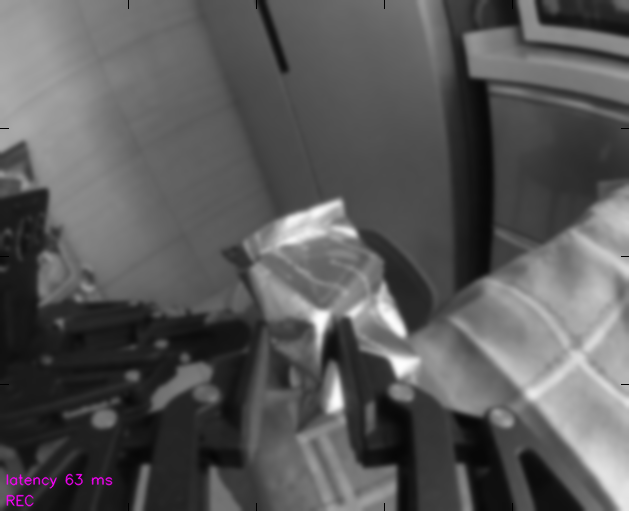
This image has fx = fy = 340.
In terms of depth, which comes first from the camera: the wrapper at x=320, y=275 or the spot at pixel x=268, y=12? wrapper at x=320, y=275
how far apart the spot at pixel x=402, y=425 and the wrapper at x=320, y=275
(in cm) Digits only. 7.2
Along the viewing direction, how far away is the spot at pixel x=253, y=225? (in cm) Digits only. 150.4
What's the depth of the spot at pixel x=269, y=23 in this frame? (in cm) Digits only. 75.9
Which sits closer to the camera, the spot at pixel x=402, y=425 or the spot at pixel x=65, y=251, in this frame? spot at pixel x=402, y=425
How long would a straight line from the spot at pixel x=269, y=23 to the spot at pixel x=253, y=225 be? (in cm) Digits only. 91.4
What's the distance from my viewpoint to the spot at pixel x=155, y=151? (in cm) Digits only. 113.9
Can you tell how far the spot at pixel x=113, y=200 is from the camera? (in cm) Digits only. 111.2
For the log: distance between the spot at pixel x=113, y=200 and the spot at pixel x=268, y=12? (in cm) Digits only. 88.0
